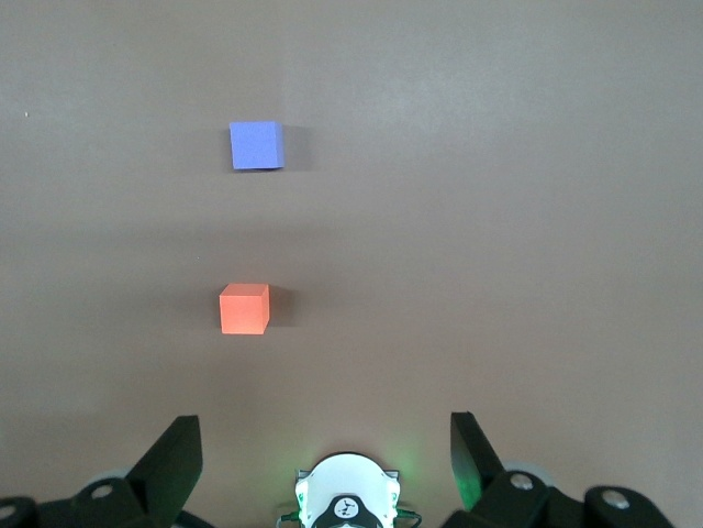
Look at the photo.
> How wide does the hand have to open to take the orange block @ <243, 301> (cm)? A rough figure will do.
Roughly 7 cm.
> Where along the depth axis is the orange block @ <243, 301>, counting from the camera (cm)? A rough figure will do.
Roughly 62 cm.
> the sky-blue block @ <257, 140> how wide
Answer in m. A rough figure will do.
Roughly 0.07 m.
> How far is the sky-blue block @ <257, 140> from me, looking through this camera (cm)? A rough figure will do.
Roughly 56 cm.
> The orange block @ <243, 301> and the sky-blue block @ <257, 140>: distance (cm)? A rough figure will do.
Roughly 23 cm.
